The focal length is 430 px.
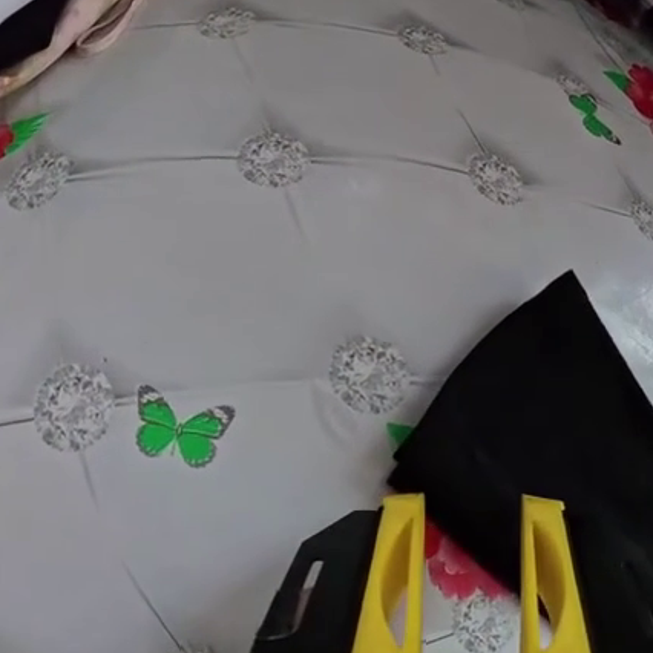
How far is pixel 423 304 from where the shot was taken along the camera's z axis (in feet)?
0.64

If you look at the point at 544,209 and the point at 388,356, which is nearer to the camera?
the point at 388,356

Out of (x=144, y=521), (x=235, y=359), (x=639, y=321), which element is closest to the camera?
(x=144, y=521)

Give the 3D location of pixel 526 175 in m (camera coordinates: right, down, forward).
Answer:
(0.106, -0.094, 0.236)

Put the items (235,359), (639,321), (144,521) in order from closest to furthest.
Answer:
(144,521)
(235,359)
(639,321)

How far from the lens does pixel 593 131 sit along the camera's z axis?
0.27m

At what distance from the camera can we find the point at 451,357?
0.19 metres

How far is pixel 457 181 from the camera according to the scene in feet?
0.74

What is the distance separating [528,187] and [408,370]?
0.14m

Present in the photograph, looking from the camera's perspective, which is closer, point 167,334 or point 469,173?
point 167,334

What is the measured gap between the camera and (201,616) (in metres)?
0.14

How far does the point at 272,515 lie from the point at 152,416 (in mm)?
60

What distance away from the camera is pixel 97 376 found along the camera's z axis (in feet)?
0.55

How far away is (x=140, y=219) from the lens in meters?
0.19

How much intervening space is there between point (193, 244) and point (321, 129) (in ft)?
0.28

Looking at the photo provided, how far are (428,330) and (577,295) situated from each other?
8.9cm

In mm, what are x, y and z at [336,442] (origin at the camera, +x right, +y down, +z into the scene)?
(3, 45, 170)

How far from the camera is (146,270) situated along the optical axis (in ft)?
0.61

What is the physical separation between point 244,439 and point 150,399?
4.0 centimetres

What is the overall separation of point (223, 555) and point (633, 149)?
36.7 cm

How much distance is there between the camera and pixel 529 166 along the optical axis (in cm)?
23.9

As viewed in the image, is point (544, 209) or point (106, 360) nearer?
point (106, 360)

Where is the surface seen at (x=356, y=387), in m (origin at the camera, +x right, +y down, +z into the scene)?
(0.012, 0.024, 0.179)
